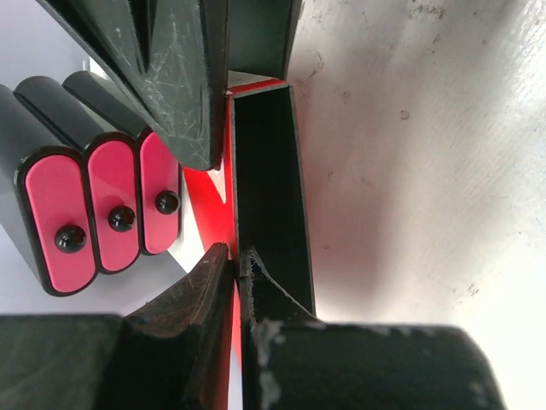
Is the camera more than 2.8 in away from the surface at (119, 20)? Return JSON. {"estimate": true}
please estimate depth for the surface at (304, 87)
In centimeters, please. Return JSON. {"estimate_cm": 29.9}
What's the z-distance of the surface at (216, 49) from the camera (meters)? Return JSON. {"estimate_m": 0.102}
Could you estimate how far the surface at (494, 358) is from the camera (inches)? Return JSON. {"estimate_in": 10.4}
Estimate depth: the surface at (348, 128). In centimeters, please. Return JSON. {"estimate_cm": 28.4}
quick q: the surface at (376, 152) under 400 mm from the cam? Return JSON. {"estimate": true}
